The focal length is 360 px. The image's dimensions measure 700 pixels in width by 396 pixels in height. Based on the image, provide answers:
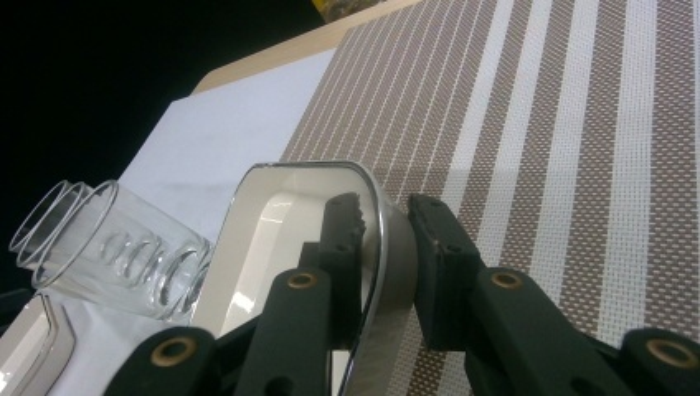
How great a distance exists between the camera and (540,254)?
134mm

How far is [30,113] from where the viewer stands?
925 mm

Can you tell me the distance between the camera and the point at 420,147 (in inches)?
7.97

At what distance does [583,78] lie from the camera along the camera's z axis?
163 millimetres

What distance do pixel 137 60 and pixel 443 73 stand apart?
1.215 meters

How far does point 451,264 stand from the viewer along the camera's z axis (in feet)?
0.248

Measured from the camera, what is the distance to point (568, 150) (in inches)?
5.88

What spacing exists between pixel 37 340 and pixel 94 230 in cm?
29.7

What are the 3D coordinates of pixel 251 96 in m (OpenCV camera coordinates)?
(-0.109, -0.116, 0.401)

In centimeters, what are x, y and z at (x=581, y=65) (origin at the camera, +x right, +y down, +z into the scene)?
(11.0, -6.4, 16.8)

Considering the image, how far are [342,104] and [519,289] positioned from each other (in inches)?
9.06

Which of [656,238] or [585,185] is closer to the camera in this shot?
[656,238]

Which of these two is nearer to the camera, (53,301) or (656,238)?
(656,238)

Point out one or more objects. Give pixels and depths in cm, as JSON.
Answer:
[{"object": "tray", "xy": [273, 240], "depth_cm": 19.2}]

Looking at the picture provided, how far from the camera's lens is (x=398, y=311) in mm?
87

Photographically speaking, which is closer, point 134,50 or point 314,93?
point 314,93

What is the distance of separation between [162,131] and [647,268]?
0.586 meters

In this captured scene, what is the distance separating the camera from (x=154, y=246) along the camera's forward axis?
0.221 meters
